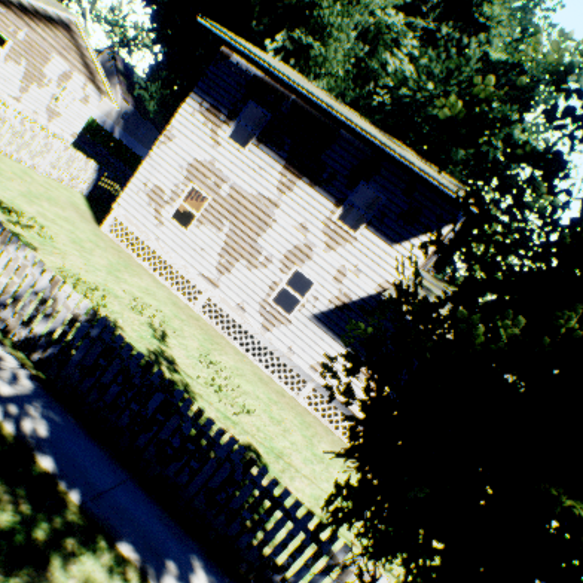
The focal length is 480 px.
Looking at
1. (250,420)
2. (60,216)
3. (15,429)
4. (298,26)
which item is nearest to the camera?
(15,429)

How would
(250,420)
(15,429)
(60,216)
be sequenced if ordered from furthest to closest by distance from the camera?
(60,216) > (250,420) > (15,429)

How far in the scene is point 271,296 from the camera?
16.6 m

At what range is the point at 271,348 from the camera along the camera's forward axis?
54.3ft

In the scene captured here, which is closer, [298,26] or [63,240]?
[63,240]

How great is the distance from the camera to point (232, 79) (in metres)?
17.8

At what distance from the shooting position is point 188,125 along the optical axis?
59.0 ft

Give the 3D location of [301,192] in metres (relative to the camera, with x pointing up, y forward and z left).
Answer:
(3.30, 16.86, -0.26)

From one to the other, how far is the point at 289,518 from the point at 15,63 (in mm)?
28994

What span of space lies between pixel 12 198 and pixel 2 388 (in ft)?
33.3

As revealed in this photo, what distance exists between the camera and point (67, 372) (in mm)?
6593

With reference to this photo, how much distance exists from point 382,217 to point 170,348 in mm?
8385

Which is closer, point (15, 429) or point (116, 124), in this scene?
point (15, 429)

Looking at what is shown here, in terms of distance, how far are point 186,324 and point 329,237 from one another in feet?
18.4

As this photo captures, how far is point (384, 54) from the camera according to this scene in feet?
101

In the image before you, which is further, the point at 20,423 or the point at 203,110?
the point at 203,110

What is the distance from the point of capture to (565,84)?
3.00 metres

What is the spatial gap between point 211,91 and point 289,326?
8.96 metres

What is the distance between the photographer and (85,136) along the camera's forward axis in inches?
2384

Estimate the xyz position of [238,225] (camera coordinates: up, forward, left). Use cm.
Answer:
(228, 1719, 194)

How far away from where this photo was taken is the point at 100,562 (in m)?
4.28

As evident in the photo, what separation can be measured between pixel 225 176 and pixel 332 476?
36.2 ft

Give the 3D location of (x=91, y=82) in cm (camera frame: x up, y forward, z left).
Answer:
(1292, 3058, 1263)
